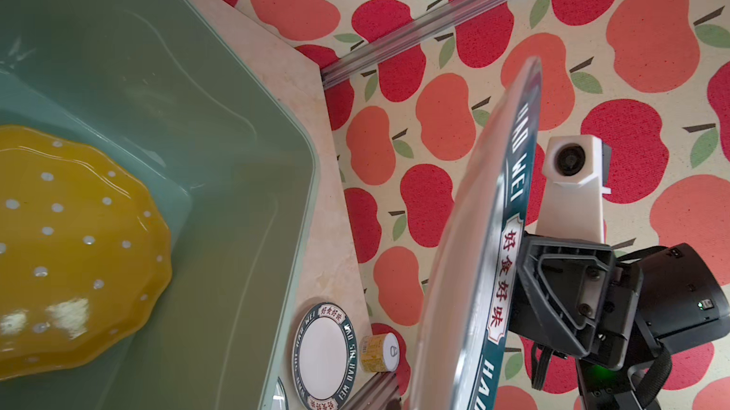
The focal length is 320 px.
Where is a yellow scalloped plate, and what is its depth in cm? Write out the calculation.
Pixel: (66, 270)
Edges: (65, 140), (65, 368)
Span in the image = 368 - 140 = 228 px
Actual span ~ 19.1 cm
Distance = focal length * actual span / span in the image = 320 * 19.1 / 228 = 26.8 cm
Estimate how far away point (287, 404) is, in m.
0.501
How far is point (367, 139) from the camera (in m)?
0.823
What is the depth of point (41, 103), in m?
0.305
